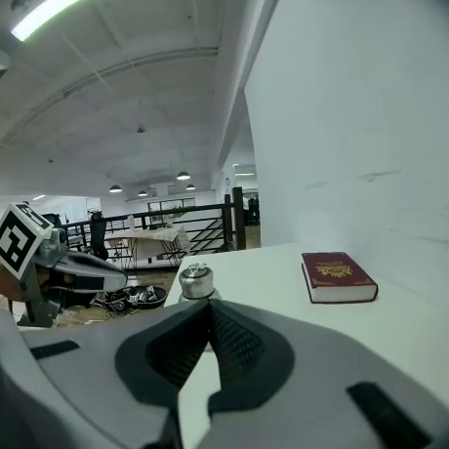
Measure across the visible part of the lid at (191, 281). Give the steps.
Physical size ≈ 4.9 cm
Endpoints: (180, 282), (213, 280)
Size in the image = √((213 - 180)² + (282 - 280)²) = 33 px
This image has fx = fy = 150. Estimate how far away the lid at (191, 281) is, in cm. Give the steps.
Distance from the camera = focal length · physical size / size in the image = 150 · 4.9 / 33 = 22.3 cm
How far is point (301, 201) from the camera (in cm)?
67.8
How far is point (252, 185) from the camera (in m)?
5.205
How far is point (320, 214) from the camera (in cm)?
54.4
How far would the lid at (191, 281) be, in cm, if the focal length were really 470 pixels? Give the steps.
Distance from the camera = focal length · physical size / size in the image = 470 · 4.9 / 33 = 69.8 cm
